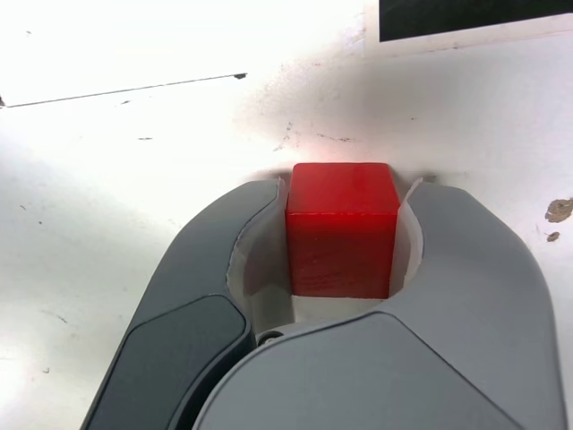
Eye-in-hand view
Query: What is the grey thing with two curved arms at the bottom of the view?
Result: It's a gripper, with its two jaws reaching up into the view.
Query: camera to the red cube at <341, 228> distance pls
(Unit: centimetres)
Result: Approximately 11.6 cm.
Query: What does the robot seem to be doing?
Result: Grasping or releasing a block.
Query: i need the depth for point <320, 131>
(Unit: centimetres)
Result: Approximately 14.3 cm.
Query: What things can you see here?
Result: A red block, a grey gripper, a scuffed white surface and part of a black rectangle at the top edge.
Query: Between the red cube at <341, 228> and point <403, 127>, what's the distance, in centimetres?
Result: Approximately 5.3 cm.
